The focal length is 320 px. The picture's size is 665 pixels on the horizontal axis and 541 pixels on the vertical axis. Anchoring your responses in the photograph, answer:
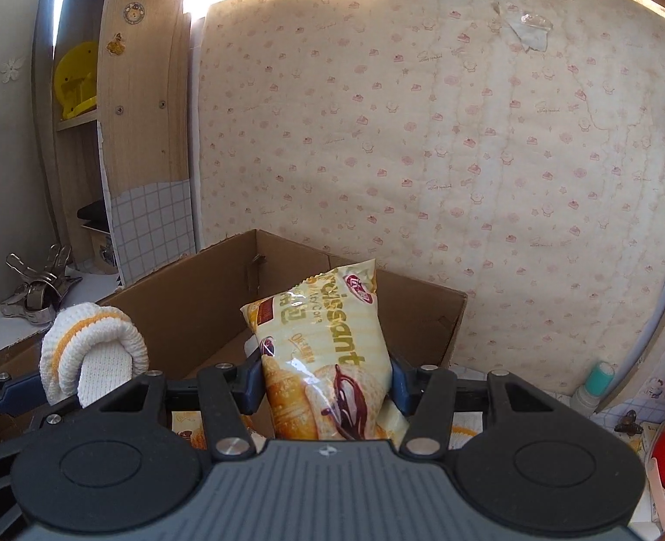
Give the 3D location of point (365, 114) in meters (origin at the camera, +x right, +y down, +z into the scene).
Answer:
(0.031, -0.147, 0.281)

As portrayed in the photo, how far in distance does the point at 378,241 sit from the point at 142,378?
0.28 m

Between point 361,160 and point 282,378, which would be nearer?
point 282,378

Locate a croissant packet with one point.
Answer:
(324, 339)

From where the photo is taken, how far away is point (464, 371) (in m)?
0.34

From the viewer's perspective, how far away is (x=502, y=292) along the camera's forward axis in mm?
291

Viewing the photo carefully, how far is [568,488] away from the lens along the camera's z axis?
3.5 cm

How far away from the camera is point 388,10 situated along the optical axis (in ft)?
0.73

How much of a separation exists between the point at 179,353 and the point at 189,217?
23.9 cm

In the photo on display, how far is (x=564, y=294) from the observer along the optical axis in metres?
0.26

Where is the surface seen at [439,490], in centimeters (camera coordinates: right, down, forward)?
(1.8, 3.7, 4.3)

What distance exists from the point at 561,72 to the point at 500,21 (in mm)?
66

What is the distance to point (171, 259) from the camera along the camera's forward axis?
42.1 cm

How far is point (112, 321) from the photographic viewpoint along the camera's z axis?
0.13 m

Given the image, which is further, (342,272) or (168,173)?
(168,173)

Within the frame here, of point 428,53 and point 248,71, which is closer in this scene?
point 428,53

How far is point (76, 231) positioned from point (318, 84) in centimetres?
46.6

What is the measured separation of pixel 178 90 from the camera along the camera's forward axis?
13.55 inches
